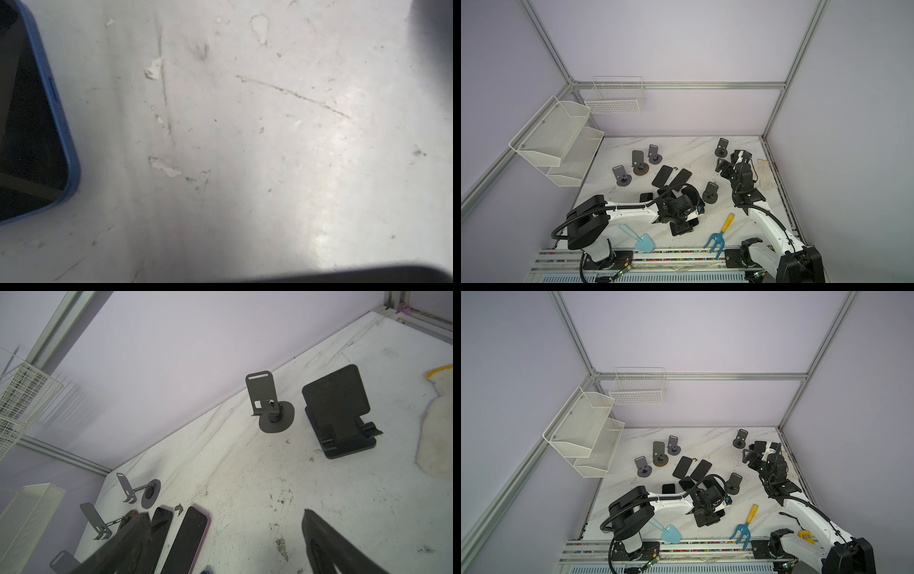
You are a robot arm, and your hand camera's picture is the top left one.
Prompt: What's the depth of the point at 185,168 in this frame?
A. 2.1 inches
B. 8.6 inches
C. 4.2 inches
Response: C

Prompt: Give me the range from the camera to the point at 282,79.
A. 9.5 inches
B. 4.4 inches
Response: B

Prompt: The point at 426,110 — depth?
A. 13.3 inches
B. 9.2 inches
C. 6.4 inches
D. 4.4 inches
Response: D

